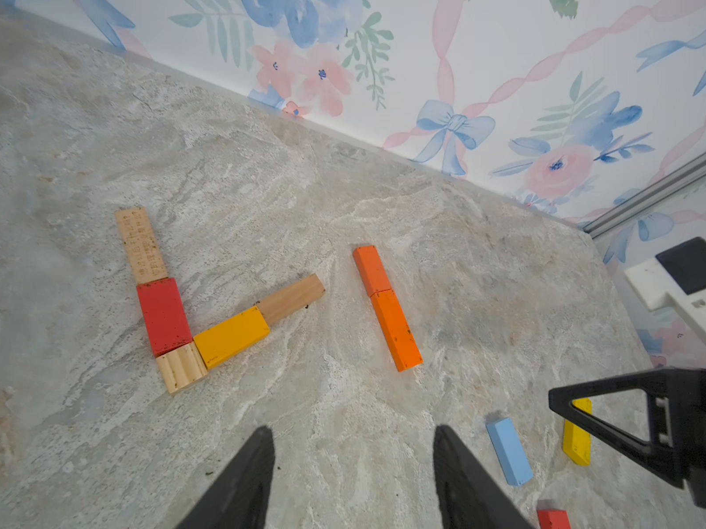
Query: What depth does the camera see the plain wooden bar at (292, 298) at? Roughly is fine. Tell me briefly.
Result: Approximately 0.31 m.
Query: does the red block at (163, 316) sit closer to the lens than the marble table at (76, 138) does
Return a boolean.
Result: true
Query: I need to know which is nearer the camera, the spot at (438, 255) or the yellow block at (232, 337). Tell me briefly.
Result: The yellow block at (232, 337), by the look of it.
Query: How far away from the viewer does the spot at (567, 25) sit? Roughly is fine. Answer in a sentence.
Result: The spot at (567, 25) sits about 0.41 m away.
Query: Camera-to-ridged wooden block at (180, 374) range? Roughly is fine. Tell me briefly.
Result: 0.24 m.
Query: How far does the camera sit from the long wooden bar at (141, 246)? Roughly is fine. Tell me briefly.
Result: Looks like 0.27 m.
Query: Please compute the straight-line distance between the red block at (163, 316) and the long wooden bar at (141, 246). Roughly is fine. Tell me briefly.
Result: Best guess: 0.07 m.
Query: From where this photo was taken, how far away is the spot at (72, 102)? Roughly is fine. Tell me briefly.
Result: Somewhere near 0.32 m.
